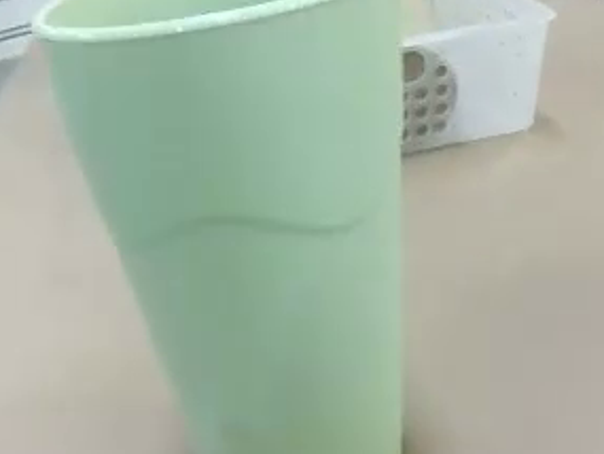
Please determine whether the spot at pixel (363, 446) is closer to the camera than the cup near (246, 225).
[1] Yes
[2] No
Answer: [2]
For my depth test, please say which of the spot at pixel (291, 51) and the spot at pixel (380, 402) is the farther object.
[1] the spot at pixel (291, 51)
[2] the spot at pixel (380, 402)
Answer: [2]
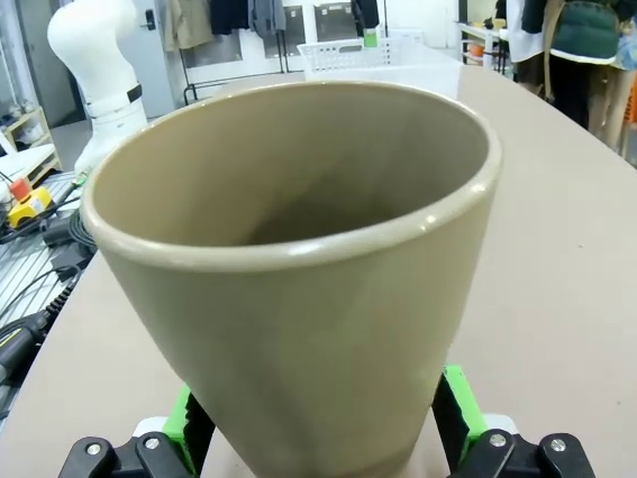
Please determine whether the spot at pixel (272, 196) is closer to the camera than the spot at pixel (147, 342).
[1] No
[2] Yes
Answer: [2]
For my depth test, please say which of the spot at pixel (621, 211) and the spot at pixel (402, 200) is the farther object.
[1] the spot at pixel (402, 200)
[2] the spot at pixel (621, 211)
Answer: [2]
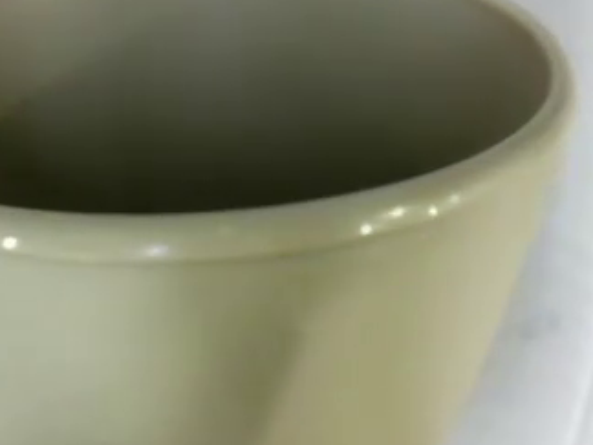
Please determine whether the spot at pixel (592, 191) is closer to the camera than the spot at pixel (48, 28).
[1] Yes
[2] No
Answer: [2]
